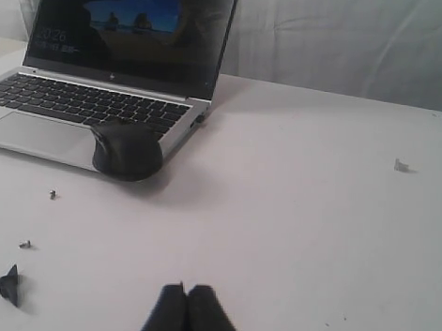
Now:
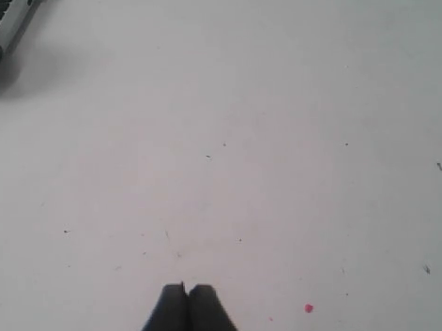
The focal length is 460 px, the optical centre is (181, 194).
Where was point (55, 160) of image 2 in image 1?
[184, 274]
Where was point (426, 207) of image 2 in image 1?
out of view
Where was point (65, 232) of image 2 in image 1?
out of view
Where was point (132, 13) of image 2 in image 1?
[277, 162]
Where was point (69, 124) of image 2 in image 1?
[203, 244]
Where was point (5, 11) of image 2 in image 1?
[170, 127]
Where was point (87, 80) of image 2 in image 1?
[226, 209]
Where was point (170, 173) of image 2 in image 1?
[288, 327]
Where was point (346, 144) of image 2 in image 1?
out of view
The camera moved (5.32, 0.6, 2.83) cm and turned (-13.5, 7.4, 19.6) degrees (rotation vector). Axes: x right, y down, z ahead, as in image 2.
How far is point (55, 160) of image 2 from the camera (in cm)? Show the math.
Same point in image 1: (184, 274)
Lens distortion: small
Corrected for the turn = (184, 274) rotated by (13.5, -7.4, -19.6) degrees = (134, 171)
Parallax in x = 134 − 55 = 79 px
Pixels from centre = 134 − 181 = -47 px
Depth = (focal length × move right − pixels from centre × move ahead) / parallax = (460 × 5.32 − (-47) × 2.83) / 79 = (2447.2 − (-133.01)) / 79 = 2580.21 / 79 = 32.7 cm
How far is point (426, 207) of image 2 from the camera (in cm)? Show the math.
Same point in image 1: out of view, so can't triangulate
Depth ≈ 26.4 cm
